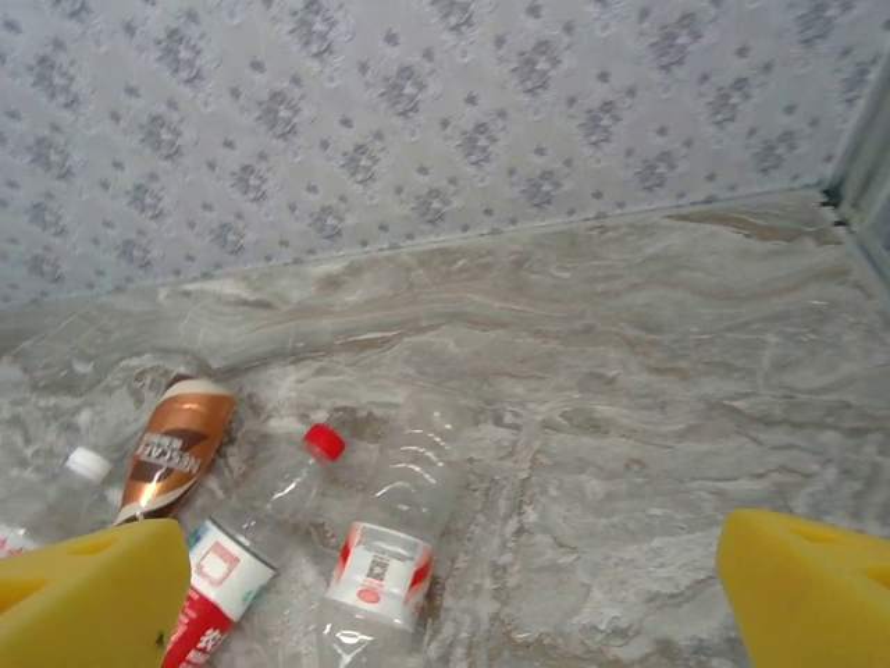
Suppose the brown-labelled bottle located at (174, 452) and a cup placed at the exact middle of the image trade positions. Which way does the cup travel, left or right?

left

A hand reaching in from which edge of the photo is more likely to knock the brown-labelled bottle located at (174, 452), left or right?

left

